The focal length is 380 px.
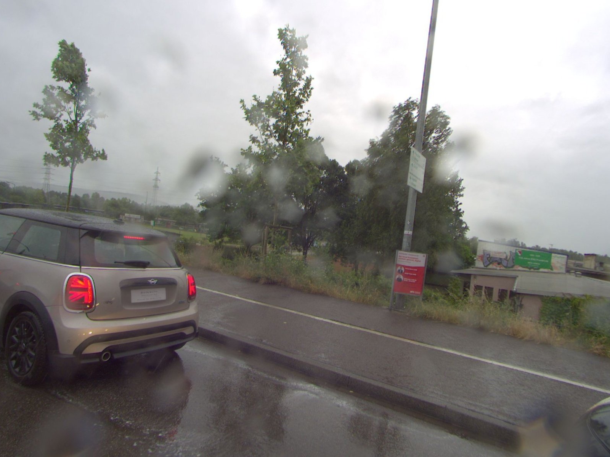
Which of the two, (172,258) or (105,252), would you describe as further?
(172,258)

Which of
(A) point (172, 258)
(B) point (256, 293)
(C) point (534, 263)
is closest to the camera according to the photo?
(A) point (172, 258)

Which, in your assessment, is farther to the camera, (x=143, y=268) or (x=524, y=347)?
(x=524, y=347)

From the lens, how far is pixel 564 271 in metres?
47.5

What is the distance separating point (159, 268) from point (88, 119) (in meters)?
16.8

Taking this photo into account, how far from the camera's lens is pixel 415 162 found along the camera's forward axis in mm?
7806

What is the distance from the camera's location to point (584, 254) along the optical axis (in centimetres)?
5648

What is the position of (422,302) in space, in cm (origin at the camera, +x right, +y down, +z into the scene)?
(250, 152, 801)

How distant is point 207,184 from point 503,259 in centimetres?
3957

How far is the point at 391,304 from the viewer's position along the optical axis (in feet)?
26.7

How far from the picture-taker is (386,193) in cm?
3486

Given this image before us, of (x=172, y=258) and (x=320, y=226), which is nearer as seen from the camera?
(x=172, y=258)

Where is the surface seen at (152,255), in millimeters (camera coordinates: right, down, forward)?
(-1584, 274, 3864)

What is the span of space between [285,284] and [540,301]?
13.1 meters

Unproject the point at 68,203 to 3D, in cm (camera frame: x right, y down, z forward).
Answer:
(-1074, -110, 1688)

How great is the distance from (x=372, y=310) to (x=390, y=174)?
25.9 m

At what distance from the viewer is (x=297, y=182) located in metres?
11.0

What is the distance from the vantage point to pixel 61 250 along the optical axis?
3246 mm

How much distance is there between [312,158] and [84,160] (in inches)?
476

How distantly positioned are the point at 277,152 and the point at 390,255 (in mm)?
26299

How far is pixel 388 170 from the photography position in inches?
1314

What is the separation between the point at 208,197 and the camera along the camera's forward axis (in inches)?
1687

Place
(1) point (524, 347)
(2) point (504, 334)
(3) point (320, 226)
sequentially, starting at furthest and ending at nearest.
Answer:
(3) point (320, 226)
(2) point (504, 334)
(1) point (524, 347)
